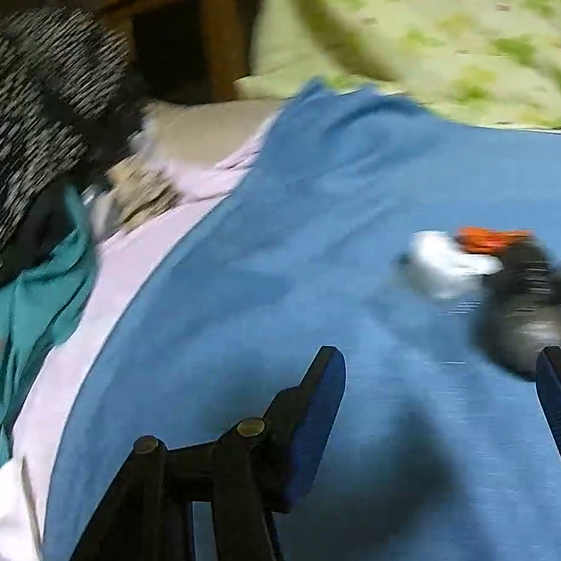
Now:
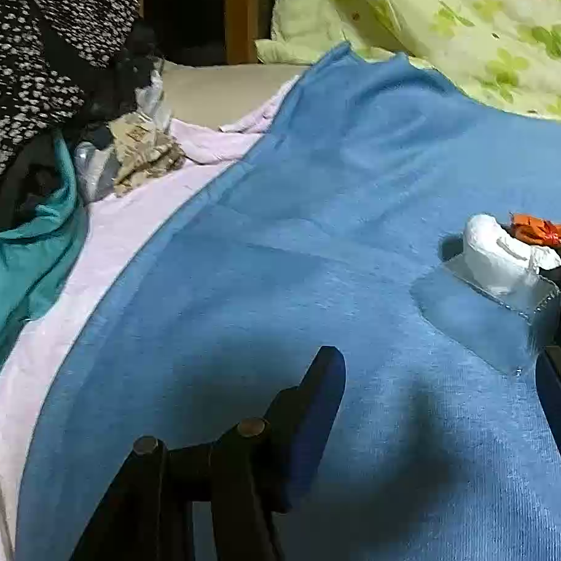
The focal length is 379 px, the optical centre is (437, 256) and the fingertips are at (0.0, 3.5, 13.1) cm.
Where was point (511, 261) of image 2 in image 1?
[454, 270]
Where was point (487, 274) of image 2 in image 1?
[429, 283]
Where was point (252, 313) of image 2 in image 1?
[241, 327]
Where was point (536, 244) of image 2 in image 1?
[480, 253]
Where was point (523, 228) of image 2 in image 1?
[466, 239]
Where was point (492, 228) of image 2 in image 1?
[435, 242]
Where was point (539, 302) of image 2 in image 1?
[480, 304]
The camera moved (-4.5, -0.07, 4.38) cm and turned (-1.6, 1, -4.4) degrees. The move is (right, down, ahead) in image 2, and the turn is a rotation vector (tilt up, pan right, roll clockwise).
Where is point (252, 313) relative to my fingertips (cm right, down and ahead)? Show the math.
In image 1: (241, 327)
Lens distortion: too large to triangulate
Estimated depth ≈ 22.7 cm
Right of the camera ≈ -12.2 cm
Down from the camera ≈ 3.7 cm
From the fingertips = (right, down, depth) − fingertips = (-12.2, 3.7, 22.7) − (0.0, 3.5, 13.1) = (-12.2, 0.2, 9.6) cm
If I closed now, would that point be between the fingertips? no
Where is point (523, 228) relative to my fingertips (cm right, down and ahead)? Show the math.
In image 1: (466, 239)
Lens distortion: small
Without the rotation = (466, 239) rotated by (1.6, -1, 4.4) degrees = (461, 230)
Disparity in x = 461 − 523 = -62 px
Pixels from centre = 461 − 437 = 24 px
Depth = (focal length × move right − pixels from centre × move ahead) / disparity = (379 × (-4.5) − 24 × 4.38) / (-62) = (-1705.5 − 105.12) / (-62) = -1810.62 / (-62) = 29.2 cm
Right of the camera ≈ 6.9 cm
Down from the camera ≈ -2.2 cm
From the fingertips = (right, down, depth) − fingertips = (6.9, -2.2, 29.2) − (0.0, 3.5, 13.1) = (6.9, -5.7, 16.1) cm
If I closed now, would that point be between the fingertips? no
